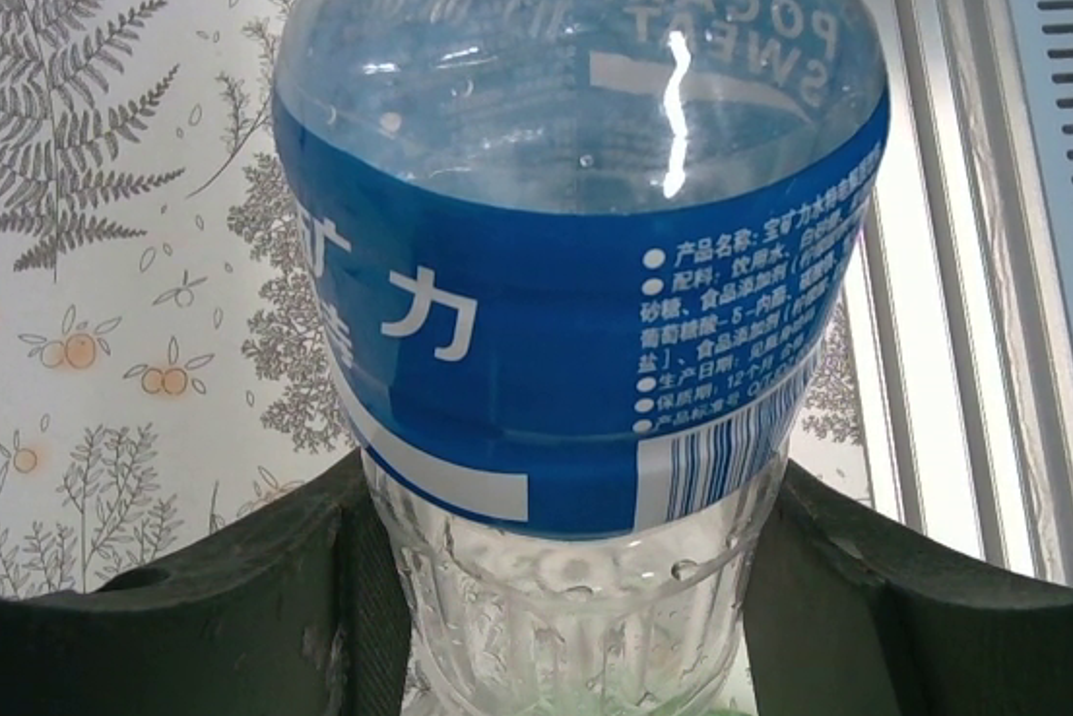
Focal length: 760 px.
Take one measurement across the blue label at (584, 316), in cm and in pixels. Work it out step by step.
Actual span ≈ 5.2 cm
Edges: (324, 318), (826, 315)
Span in pixels = √((826 − 324)² + (318 − 315)²) = 502 px
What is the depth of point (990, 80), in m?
0.314
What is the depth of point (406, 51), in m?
0.064
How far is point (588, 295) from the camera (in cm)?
6.3
